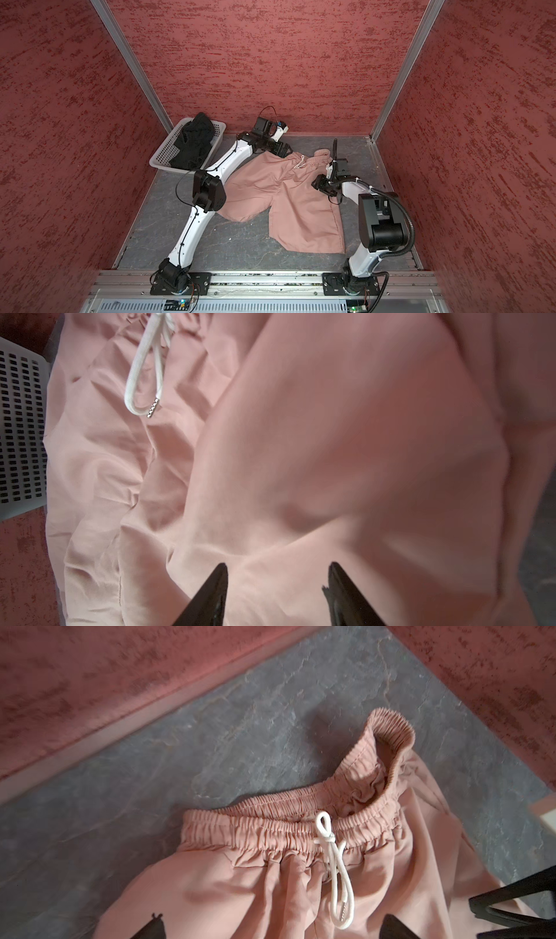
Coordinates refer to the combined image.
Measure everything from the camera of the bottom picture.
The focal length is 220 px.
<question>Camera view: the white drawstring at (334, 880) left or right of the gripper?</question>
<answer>Right, that's it.</answer>
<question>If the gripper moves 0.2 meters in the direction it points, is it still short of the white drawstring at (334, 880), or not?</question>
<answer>no</answer>
